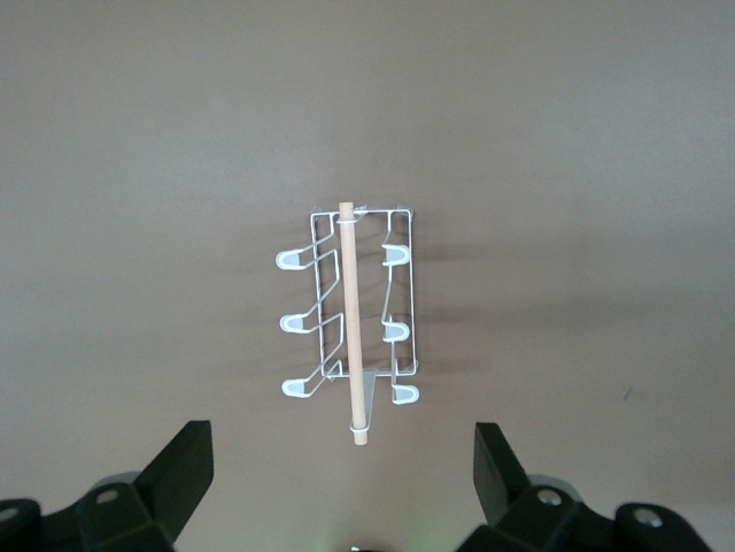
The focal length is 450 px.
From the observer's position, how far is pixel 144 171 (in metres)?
0.604

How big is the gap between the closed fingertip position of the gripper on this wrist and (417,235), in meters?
0.455

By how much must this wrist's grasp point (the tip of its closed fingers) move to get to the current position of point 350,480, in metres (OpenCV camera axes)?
(-0.020, 0.240, 0.509)

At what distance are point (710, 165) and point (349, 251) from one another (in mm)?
480

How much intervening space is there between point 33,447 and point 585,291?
86.4 centimetres

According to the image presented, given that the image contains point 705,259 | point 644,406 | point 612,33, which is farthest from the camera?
point 644,406

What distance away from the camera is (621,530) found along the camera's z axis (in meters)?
0.097

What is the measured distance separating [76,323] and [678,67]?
879 mm

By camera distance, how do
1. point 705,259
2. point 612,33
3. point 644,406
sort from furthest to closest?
point 644,406
point 705,259
point 612,33

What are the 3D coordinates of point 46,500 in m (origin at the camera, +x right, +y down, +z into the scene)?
(-0.525, 0.355, 0.715)

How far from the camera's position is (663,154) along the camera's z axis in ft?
1.826

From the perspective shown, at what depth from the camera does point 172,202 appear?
2.002 ft

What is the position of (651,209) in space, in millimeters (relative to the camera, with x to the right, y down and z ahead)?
(362, -92, 570)

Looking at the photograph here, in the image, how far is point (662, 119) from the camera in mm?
549

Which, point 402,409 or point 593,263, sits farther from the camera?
point 402,409

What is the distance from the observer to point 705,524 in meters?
0.648

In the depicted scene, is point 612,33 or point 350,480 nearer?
point 612,33

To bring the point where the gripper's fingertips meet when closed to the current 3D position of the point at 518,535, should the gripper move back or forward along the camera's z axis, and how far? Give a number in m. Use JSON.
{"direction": "back", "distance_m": 0.072}

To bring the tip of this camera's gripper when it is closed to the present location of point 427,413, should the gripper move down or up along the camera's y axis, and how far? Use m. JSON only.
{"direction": "down", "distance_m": 0.129}

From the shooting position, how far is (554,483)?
65.1 cm

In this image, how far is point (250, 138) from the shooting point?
587mm

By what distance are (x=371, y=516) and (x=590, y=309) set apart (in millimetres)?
447

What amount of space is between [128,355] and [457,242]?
19.99 inches

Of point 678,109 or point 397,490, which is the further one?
point 397,490

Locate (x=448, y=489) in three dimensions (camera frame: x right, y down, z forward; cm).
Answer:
(11.6, 31.2, 66.5)

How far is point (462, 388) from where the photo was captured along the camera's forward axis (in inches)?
24.93

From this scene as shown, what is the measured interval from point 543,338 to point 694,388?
220 millimetres
